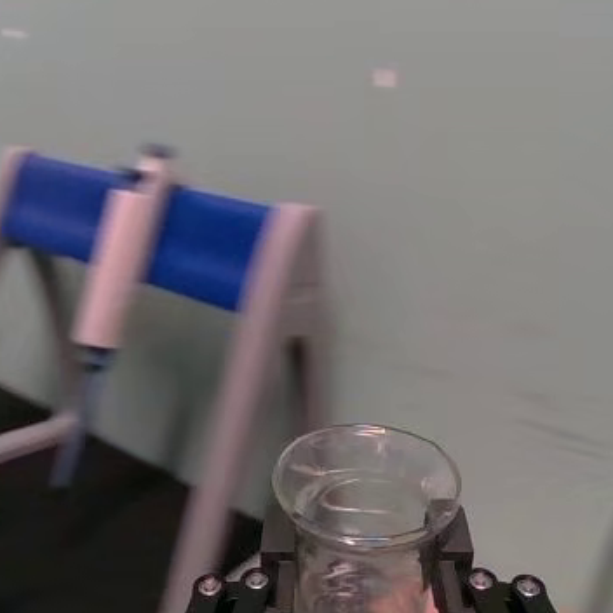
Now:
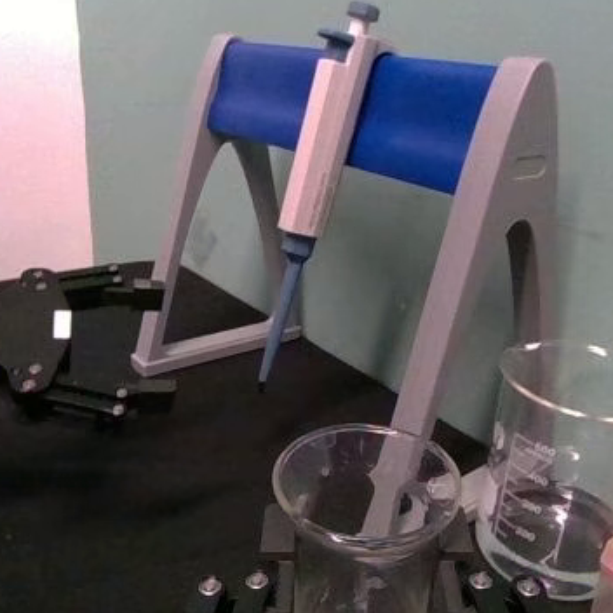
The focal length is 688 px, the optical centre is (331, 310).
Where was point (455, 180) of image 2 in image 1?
[241, 300]
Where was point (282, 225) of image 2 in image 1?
[82, 336]
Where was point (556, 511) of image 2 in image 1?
hidden
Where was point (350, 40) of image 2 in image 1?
[148, 176]
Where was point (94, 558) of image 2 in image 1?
out of view
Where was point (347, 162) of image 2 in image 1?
[144, 280]
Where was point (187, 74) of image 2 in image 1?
out of view
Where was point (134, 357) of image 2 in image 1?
out of view
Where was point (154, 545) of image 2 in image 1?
out of view
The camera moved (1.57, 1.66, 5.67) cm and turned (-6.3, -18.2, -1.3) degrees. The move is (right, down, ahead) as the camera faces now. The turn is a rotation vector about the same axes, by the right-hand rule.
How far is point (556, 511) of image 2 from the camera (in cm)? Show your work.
Match in image 1: hidden, so can't triangulate
Depth by eye: about 35.7 cm
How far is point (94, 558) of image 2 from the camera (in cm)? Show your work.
Match in image 1: out of view, so can't triangulate
Depth by eye: about 37.6 cm
